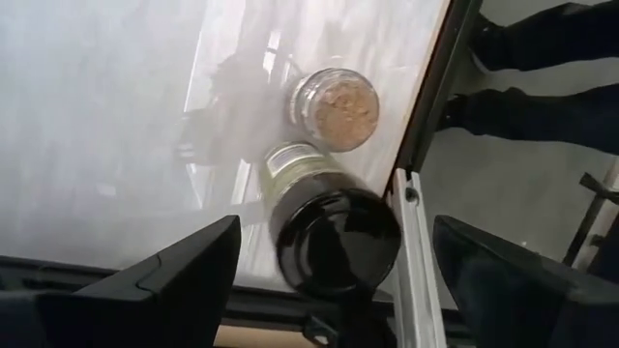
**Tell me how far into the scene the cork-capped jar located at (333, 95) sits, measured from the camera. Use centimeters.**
13.9 cm

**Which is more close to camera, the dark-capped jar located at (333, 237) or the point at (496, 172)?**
the dark-capped jar located at (333, 237)

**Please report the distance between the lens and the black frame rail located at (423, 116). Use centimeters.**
21.7 cm

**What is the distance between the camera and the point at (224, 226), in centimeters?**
9.3 cm

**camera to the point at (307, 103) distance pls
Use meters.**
0.142 m

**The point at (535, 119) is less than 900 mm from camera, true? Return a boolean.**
true

